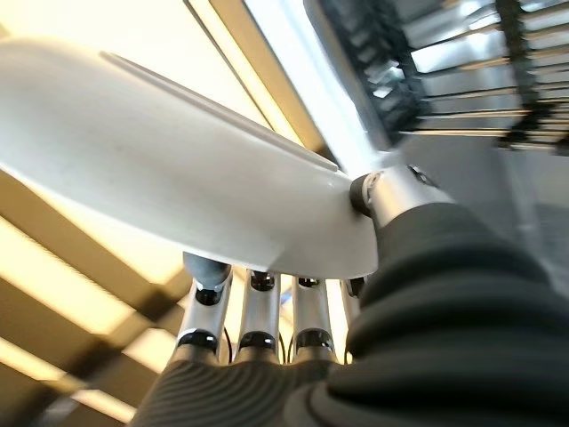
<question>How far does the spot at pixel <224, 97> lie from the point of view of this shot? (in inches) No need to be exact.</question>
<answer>around 17 inches</answer>
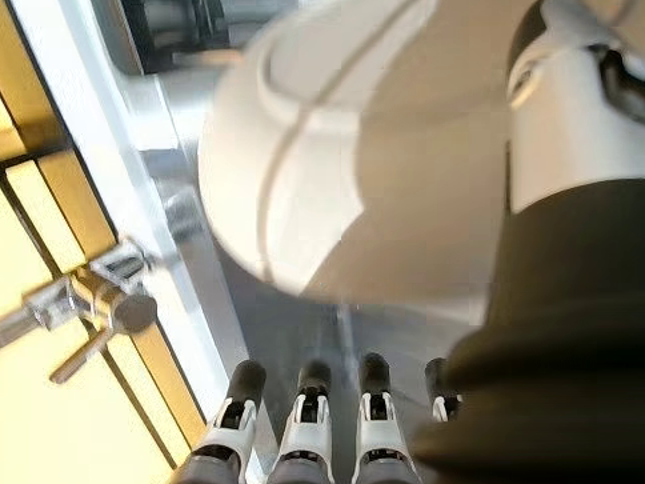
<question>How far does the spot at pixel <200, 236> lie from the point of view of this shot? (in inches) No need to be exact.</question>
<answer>around 15 inches</answer>
